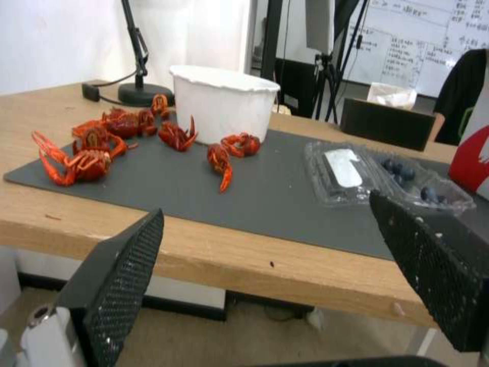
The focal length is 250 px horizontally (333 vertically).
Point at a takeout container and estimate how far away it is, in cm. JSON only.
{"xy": [228, 102], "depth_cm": 42.5}
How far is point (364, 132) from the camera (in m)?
0.717
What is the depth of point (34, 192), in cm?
27.3
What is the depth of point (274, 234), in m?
0.276
